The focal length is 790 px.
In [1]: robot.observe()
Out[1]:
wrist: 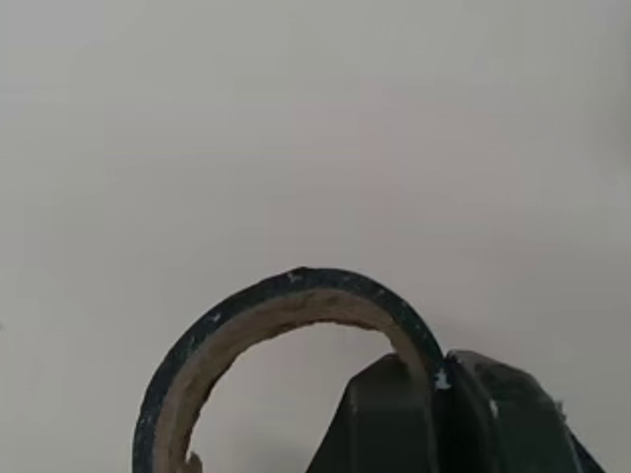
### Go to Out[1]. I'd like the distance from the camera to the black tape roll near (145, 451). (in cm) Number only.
9

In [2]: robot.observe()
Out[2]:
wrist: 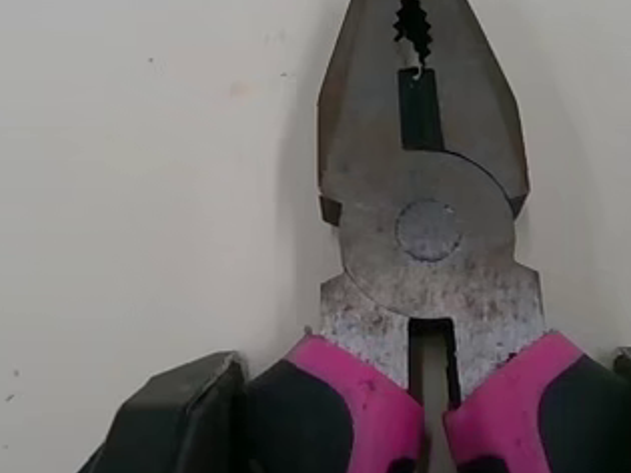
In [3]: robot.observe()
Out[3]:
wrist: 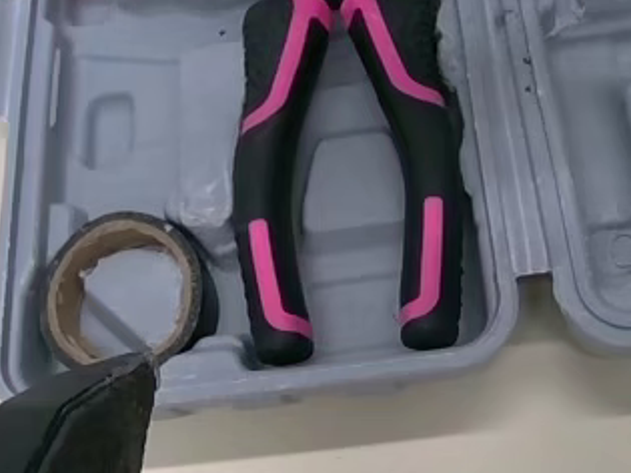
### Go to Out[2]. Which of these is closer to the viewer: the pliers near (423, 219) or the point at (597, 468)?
point at (597, 468)

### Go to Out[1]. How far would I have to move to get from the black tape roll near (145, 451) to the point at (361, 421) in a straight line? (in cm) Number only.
3

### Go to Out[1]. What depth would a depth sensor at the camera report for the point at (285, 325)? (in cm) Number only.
10

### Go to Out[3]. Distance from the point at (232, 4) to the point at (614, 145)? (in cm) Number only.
11

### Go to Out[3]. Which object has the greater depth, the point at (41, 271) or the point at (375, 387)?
point at (41, 271)

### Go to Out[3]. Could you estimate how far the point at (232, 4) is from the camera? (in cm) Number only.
22

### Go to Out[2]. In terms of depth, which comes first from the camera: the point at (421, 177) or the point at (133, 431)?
point at (133, 431)

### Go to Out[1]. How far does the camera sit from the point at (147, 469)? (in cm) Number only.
9

